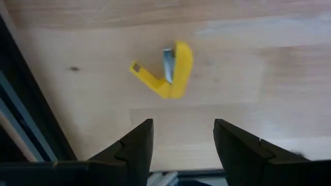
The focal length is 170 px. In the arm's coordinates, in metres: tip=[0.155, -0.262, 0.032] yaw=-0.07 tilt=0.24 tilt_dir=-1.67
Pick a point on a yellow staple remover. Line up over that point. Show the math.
Yellow staple remover: at (166, 70)
Where the gripper would land: (179, 94)
Gap right in the picture ≈ -0.010 m
Gap up in the picture ≈ 0.024 m
Picture right, in the arm's axes = (cos(yaw), sin(yaw)) = (cos(-0.07), sin(-0.07)) = (0.998, -0.070)
Picture up, in the arm's axes = (-sin(yaw), cos(yaw)) = (0.070, 0.998)
Move = gap right · picture right + gap up · picture up = -0.010 · (0.998, -0.070) + 0.024 · (0.070, 0.998) = (-0.008, 0.025) m
Goal = tip + move = (0.155, -0.262) + (-0.008, 0.025) = (0.147, -0.237) m
Distance to move = √((-0.008)² + 0.025²) = 0.026 m
Lined up before the move (within 0.02 m)? 0.026 ≥ 0.02, so no
